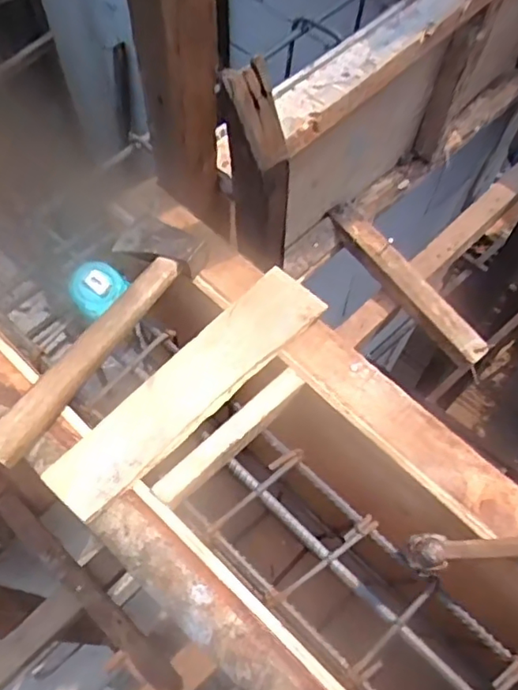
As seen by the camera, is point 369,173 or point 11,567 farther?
point 369,173

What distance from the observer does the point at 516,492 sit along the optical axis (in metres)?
0.564

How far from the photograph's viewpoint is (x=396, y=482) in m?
0.604

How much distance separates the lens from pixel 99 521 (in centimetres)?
54.6

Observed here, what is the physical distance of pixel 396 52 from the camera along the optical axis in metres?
0.848

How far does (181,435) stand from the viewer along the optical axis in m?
0.569

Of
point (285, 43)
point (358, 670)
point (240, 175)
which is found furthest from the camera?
point (285, 43)

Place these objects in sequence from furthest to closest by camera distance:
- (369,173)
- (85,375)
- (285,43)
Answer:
1. (369,173)
2. (285,43)
3. (85,375)

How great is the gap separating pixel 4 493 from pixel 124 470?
16.69 inches

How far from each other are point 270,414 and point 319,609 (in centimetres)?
38.1

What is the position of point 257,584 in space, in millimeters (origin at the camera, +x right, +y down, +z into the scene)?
(-1, 249, 561)

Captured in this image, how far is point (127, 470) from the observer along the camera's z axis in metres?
0.547

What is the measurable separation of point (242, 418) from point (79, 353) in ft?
0.601

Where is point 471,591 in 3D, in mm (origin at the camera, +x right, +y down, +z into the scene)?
(228, 266, 592)

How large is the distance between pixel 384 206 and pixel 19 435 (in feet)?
3.011

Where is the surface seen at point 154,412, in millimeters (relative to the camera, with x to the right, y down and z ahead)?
(-109, 73, 586)

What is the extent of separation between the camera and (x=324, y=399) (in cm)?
61.0

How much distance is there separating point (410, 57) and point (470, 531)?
2.305 feet

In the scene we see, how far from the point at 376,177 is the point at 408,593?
2.798ft

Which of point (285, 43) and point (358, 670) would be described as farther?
point (285, 43)

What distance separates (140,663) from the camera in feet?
2.596

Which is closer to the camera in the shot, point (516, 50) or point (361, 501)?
point (361, 501)

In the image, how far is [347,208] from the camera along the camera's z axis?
3.798ft
